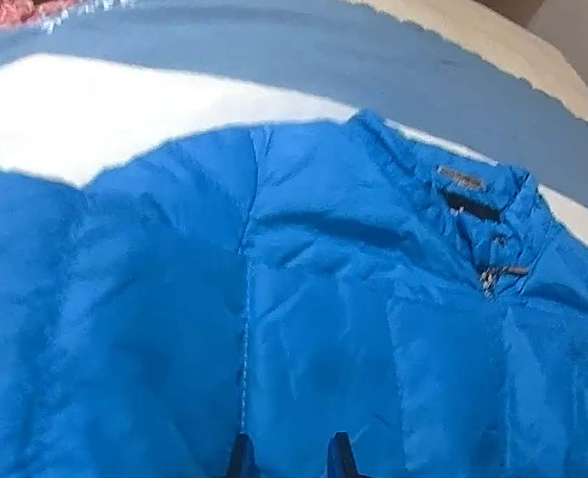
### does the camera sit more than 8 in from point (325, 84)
Yes

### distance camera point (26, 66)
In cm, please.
30.4 cm

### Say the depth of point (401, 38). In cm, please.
52.8 cm

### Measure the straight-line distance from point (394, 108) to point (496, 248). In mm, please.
171 mm

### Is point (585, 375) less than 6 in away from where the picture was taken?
No

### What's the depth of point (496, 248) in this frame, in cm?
29.5 cm

